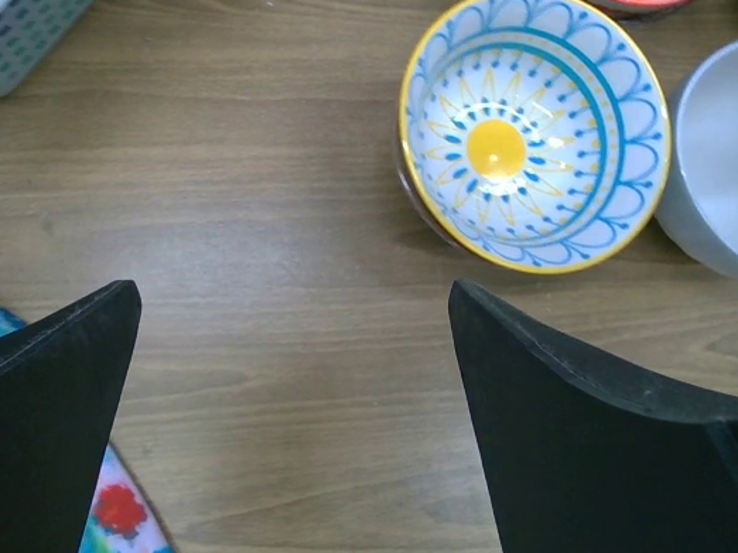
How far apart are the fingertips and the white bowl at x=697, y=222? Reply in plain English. From the end effector fingertips to the white bowl at x=697, y=222 it is 0.199 metres.
